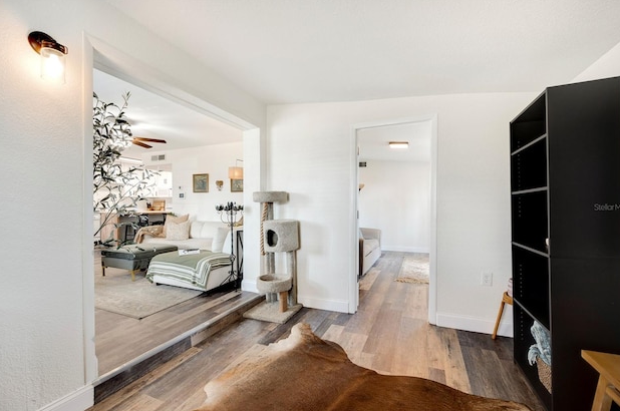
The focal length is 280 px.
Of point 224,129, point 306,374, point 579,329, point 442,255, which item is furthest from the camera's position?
point 224,129

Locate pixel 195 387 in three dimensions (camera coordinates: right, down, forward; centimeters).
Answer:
(-74, 118, 178)

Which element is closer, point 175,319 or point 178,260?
point 175,319

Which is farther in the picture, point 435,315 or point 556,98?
point 435,315

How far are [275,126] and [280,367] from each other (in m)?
2.71

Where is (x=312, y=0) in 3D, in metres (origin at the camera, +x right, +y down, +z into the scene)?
(0.01, -1.14, 1.54)

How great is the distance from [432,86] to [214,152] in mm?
4680

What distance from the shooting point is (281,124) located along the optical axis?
3.33m

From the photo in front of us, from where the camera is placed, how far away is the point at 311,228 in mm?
3225

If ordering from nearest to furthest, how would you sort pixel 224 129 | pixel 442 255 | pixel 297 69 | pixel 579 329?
pixel 579 329, pixel 297 69, pixel 442 255, pixel 224 129

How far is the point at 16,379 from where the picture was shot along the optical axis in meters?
1.30

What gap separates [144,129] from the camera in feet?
15.1

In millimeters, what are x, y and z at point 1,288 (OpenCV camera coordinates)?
(-1411, 379, 1257)

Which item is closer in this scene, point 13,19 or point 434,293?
point 13,19

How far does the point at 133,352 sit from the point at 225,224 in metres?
3.07

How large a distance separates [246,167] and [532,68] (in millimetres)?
2867

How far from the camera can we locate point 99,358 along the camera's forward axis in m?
1.90

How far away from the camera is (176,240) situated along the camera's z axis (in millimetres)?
5200

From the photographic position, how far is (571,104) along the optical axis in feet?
4.76

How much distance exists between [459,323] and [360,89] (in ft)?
8.13

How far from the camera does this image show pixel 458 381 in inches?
73.9

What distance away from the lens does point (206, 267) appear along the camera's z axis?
10.7 feet

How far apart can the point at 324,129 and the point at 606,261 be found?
248cm
